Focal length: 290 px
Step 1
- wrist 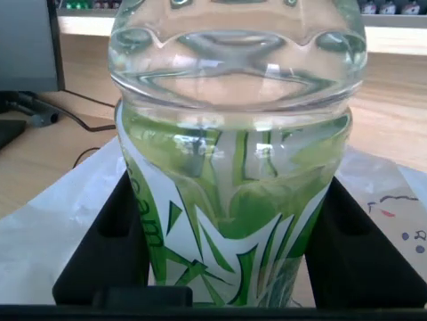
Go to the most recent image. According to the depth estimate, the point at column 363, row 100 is 14.0 inches from the camera.
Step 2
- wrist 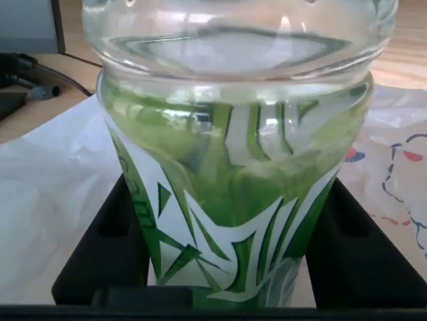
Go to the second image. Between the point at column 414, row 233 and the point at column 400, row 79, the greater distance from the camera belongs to the point at column 400, row 79.
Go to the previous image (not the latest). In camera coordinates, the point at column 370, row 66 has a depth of 13.1 inches.
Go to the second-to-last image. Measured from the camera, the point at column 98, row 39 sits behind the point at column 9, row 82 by 3.8 inches.
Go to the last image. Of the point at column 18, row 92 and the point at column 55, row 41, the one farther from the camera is the point at column 18, row 92.
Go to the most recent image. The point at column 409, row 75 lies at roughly 13.1 inches from the camera.
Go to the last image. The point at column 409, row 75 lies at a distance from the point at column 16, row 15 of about 17.2 inches.
